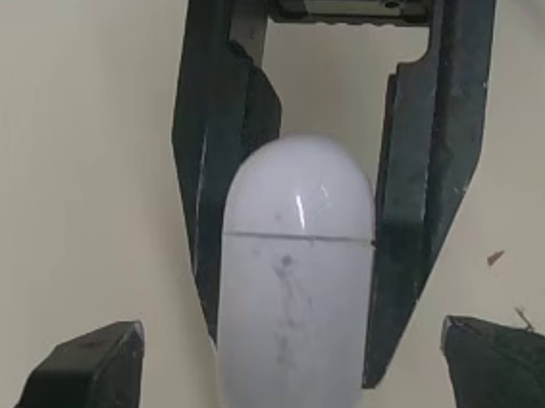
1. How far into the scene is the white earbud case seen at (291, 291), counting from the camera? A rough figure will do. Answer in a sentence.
In camera coordinates, the white earbud case seen at (291, 291) has a depth of 4 in.
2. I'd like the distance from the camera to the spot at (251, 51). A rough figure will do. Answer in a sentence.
Relative to the camera, the spot at (251, 51) sits at a depth of 6 in.
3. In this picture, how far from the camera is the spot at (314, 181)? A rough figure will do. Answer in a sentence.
The spot at (314, 181) is at a depth of 4 in.
